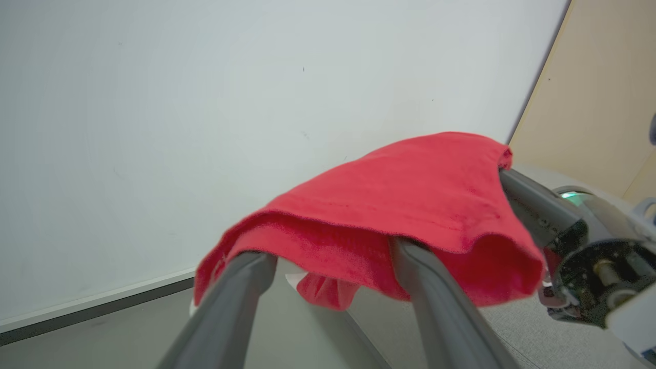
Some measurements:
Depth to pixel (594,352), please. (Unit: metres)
About 0.334 metres

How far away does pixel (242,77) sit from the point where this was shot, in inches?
About 21.6 inches

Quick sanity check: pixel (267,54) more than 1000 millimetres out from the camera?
No

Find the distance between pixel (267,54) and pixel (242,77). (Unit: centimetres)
About 7.9 centimetres

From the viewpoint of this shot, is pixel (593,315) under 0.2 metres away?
Yes

